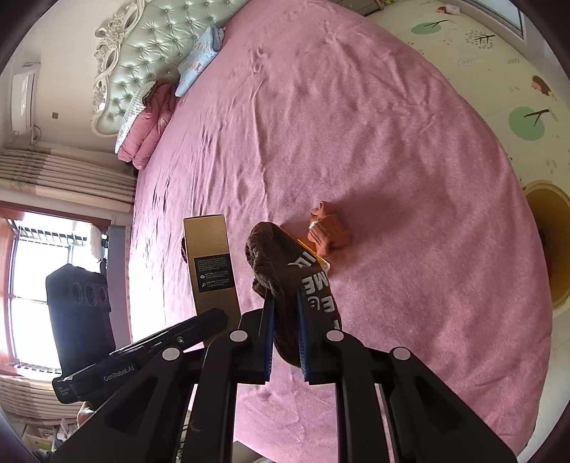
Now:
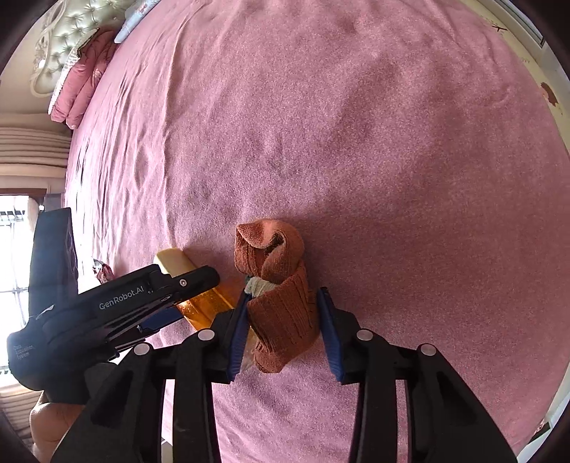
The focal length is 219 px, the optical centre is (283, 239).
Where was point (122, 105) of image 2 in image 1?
[212, 151]
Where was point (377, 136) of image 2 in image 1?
[367, 162]
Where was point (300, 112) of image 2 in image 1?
[336, 156]
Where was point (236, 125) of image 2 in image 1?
[307, 164]
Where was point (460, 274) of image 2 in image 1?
[411, 210]
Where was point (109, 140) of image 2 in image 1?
[201, 176]
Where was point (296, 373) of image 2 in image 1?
[342, 280]
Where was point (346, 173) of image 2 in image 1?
[356, 180]
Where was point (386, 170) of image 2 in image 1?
[371, 175]
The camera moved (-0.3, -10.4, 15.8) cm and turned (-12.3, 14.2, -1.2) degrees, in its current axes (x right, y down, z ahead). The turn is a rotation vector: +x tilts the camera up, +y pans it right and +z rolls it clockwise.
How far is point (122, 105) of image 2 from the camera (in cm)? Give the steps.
In image 1: (212, 151)
Lens distortion: too large to triangulate
Estimated depth: about 30.0 cm
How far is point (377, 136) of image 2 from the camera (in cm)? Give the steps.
In image 1: (367, 162)
Lens distortion: too large to triangulate
Estimated depth: about 11.0 cm
